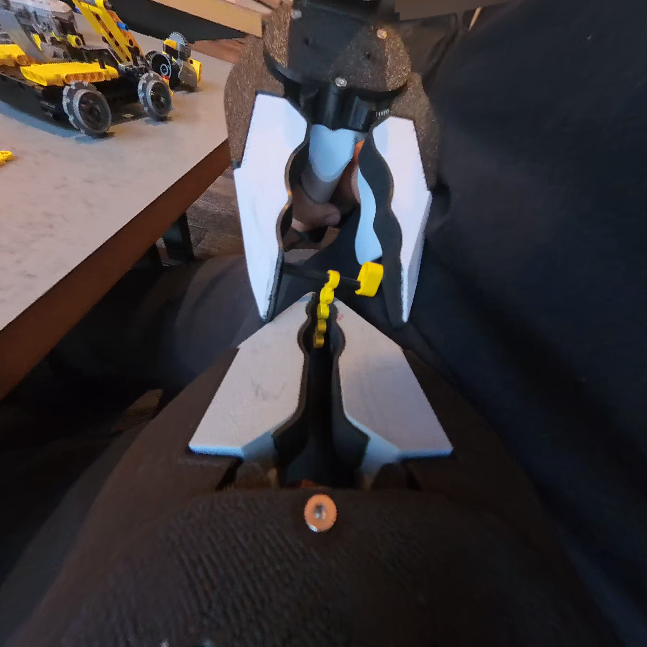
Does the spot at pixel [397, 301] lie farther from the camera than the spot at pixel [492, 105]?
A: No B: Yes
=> A
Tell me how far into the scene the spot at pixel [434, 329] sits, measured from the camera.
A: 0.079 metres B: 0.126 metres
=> B
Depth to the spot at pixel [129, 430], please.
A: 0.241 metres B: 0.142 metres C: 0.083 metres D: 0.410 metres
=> A
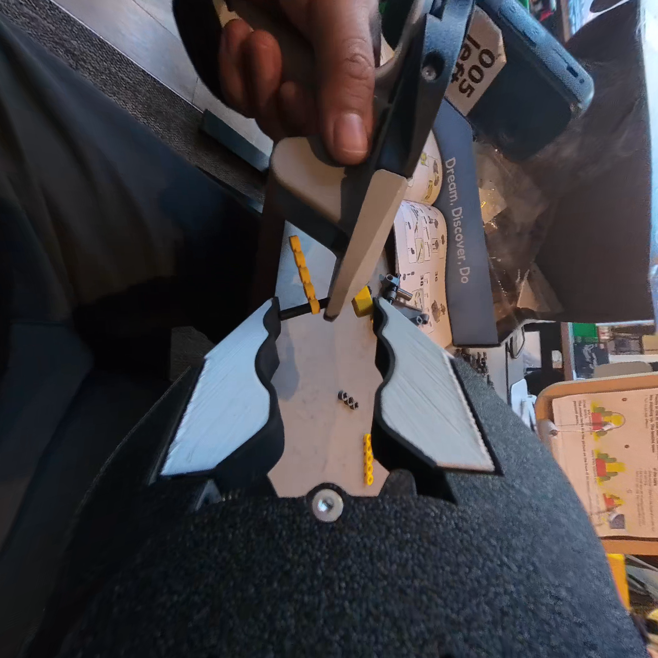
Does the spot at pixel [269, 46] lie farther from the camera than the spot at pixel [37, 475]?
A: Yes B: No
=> B
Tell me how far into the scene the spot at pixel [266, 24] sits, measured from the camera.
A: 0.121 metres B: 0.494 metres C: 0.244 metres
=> A
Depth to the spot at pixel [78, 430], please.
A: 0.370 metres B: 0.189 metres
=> B
